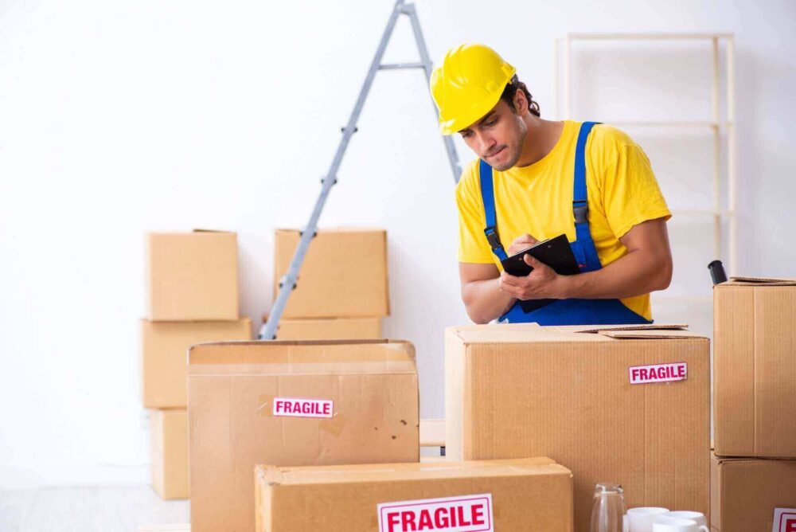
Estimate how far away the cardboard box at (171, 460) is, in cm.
751.9
